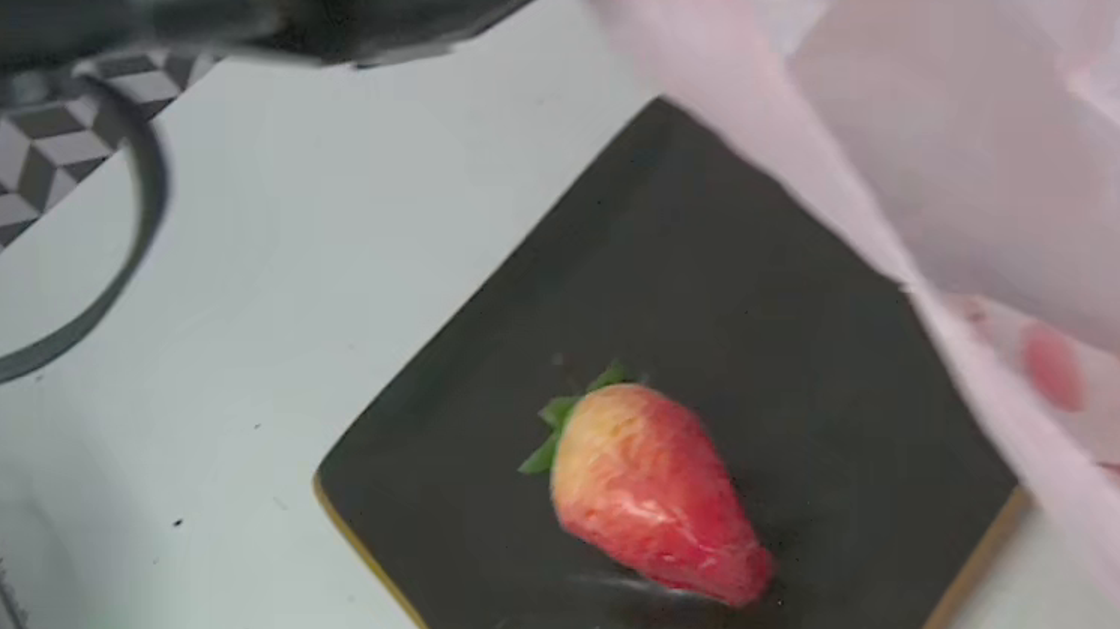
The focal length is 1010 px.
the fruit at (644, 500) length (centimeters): 7
